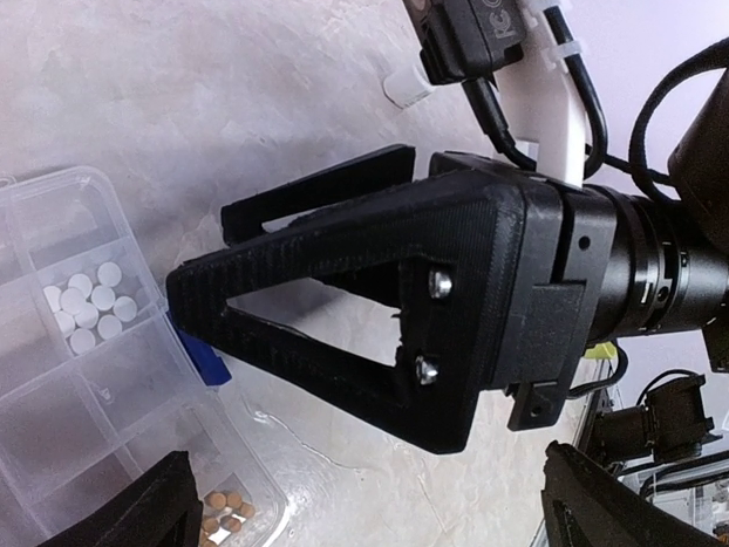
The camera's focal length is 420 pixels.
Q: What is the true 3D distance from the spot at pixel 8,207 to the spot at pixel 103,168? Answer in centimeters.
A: ~3.9 cm
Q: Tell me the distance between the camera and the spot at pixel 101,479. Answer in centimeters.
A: ~9.4 cm
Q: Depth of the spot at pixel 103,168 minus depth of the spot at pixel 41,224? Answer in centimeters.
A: ~2.2 cm
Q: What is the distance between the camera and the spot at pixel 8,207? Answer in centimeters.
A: ~9.6 cm
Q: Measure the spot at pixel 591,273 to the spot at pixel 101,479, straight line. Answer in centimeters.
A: ~14.1 cm
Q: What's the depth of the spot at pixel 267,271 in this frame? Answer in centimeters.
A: ~8.4 cm
